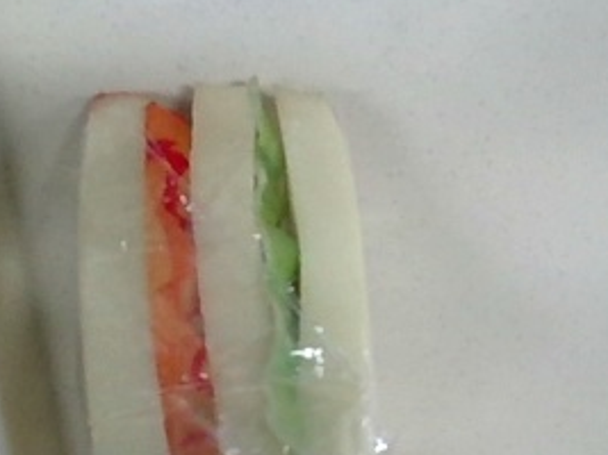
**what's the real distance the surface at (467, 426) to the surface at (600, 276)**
That's roughly 4.7 centimeters.

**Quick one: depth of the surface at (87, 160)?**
About 16.0 centimeters.

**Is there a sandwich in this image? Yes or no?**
Yes.

